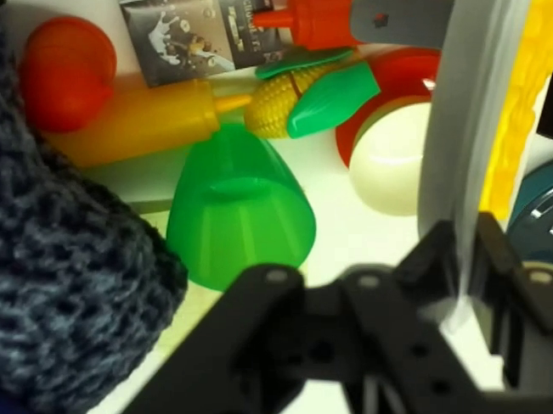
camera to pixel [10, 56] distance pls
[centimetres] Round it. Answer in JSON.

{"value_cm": 26}

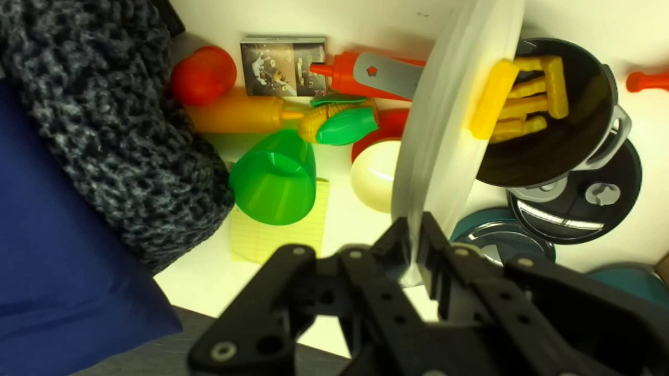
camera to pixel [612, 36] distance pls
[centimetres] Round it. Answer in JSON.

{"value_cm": 32}

